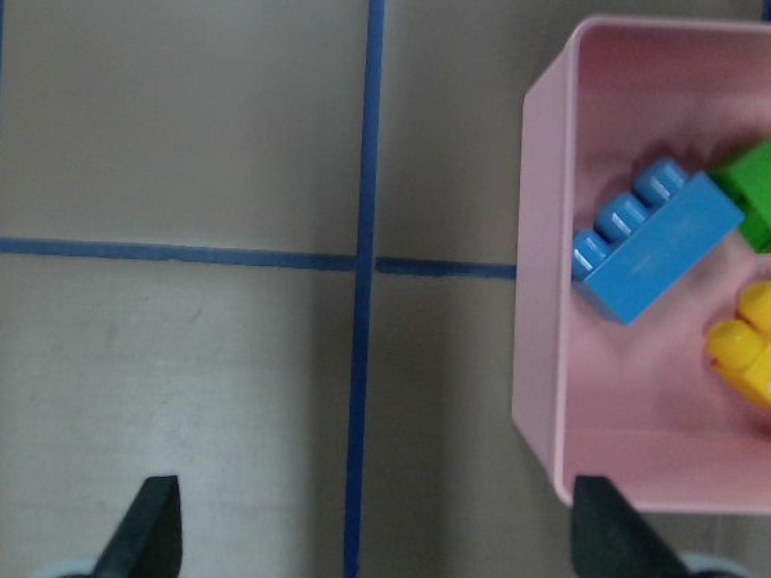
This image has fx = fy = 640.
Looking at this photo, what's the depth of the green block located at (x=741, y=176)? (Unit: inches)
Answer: From the viewpoint of this photo, the green block located at (x=741, y=176) is 14.7 in away.
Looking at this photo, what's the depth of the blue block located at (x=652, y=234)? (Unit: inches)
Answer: From the viewpoint of this photo, the blue block located at (x=652, y=234) is 14.7 in away.
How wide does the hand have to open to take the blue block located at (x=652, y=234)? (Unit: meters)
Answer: To fit around the blue block located at (x=652, y=234), the fingers should spread 0.058 m.
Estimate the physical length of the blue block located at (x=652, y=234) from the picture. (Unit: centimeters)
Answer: The longest measurement of the blue block located at (x=652, y=234) is around 9.7 cm.
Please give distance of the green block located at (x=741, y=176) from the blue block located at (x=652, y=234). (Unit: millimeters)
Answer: Measured in 3D, the distance from the green block located at (x=741, y=176) to the blue block located at (x=652, y=234) is 62 mm.
